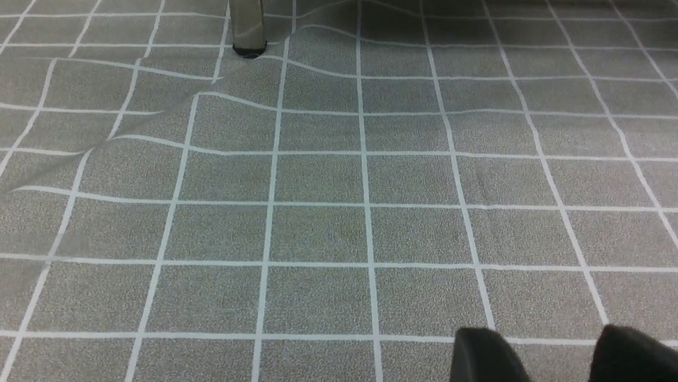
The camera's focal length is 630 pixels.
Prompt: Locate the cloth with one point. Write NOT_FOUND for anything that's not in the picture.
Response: (84, 150)

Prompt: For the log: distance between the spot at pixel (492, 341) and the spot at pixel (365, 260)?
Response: 16.6 centimetres

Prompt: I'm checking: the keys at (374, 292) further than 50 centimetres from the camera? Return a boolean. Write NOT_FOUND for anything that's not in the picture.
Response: NOT_FOUND

